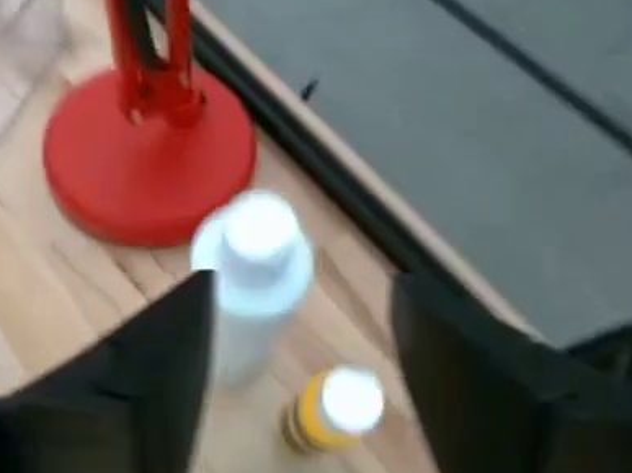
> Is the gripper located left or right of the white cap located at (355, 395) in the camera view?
left
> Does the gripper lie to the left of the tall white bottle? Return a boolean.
False
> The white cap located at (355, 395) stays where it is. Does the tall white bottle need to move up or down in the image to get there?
down
